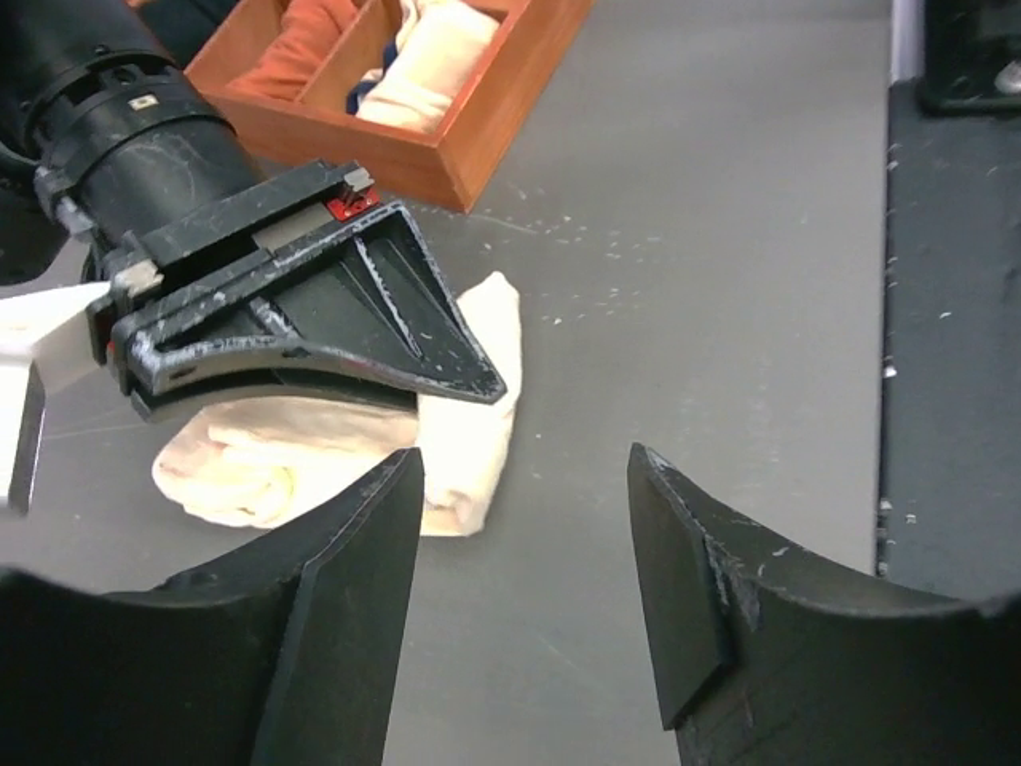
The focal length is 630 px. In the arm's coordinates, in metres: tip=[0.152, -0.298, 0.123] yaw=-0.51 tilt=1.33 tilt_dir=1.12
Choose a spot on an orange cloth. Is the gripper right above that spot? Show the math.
Orange cloth: pixel (313, 24)
Where the gripper would land: (589, 551)
Error right in the picture ~ -0.125 m
Error up in the picture ~ 0.267 m
Picture right, in the arm's axes = (cos(yaw), sin(yaw)) = (cos(-0.51), sin(-0.51)) = (0.873, -0.488)
Picture up, in the arm's axes = (-sin(yaw), cos(yaw)) = (0.488, 0.873)
Move = error right * picture right + error up * picture up = -0.125 * (0.873, -0.488) + 0.267 * (0.488, 0.873) = (0.021, 0.294) m
Target = tip + move = (0.152, -0.298) + (0.021, 0.294) = (0.173, -0.004) m
Length of the move = sqrt(0.021**2 + 0.294**2) = 0.295 m
Lined up (within 0.02 m)? 0.295 >= 0.02, so no
